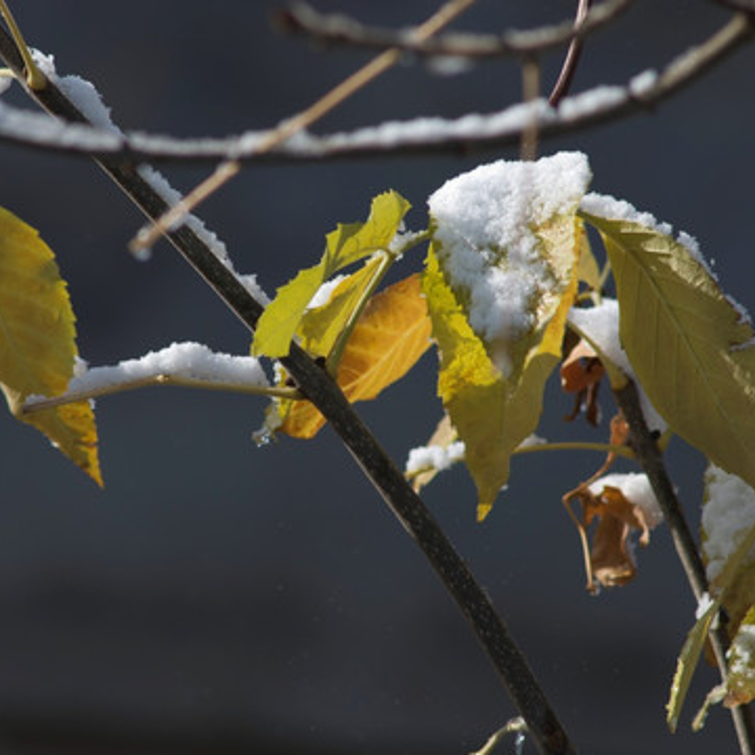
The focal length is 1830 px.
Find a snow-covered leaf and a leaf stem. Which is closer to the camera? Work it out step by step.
Snow-covered leaf: at (504, 300), depth ~ 38.2 cm
Leaf stem: at (154, 384), depth ~ 43.0 cm
Depths: 38.2 < 43.0
Closer to the camera: snow-covered leaf
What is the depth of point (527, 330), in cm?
38.2
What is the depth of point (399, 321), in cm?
47.8
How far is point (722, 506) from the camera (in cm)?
46.0
